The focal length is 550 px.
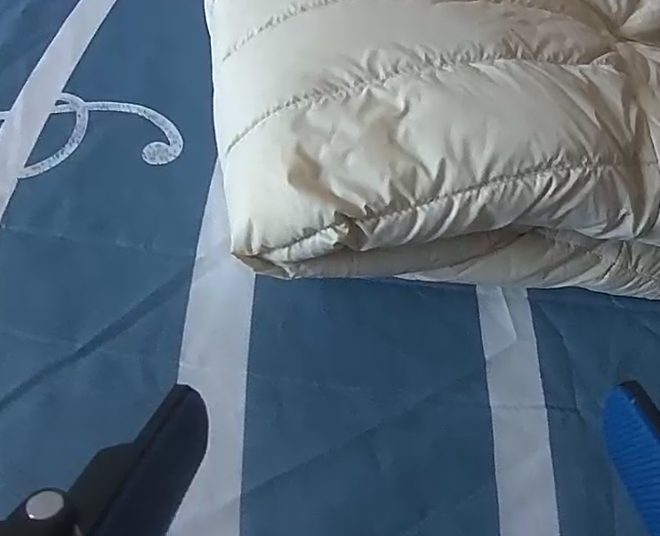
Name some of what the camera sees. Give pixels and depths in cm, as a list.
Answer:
- cream quilted puffer jacket (455,68): 18.5 cm

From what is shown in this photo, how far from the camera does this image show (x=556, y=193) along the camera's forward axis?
17.9cm

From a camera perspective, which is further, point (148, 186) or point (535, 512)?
point (148, 186)

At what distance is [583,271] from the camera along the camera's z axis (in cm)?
23.6

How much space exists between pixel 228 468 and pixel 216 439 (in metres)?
0.012

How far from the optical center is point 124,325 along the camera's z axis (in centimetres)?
21.9

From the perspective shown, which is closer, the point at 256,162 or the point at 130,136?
the point at 256,162

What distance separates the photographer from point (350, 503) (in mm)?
195

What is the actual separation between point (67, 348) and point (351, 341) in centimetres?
12.1

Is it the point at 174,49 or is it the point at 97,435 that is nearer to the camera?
the point at 97,435

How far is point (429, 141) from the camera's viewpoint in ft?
0.581

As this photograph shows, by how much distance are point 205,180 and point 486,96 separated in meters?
0.143

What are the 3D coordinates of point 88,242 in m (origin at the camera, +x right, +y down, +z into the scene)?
(-0.112, -0.011, 0.236)

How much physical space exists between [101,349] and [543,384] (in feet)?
0.630

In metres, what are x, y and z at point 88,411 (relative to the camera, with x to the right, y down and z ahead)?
(-0.097, 0.056, 0.199)

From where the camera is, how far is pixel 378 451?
0.208 meters

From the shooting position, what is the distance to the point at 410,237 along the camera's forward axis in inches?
7.27

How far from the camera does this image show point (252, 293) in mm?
236
